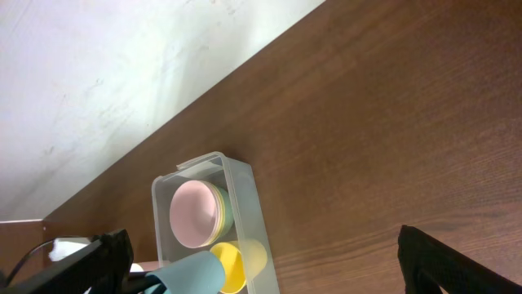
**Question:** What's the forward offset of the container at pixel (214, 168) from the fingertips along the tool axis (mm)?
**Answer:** 364

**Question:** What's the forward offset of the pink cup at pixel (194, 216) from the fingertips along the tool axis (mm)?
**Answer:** 324

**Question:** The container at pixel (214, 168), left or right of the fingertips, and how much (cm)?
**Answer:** 8.5 to the left

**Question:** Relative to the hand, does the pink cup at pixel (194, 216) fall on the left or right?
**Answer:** left

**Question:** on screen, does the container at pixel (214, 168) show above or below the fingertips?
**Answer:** above

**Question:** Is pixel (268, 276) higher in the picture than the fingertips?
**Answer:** no

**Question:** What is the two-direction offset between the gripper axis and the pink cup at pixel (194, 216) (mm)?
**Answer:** 123 to the left and 256 down

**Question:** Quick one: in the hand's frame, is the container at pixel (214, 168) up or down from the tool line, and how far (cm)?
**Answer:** 17.5 down

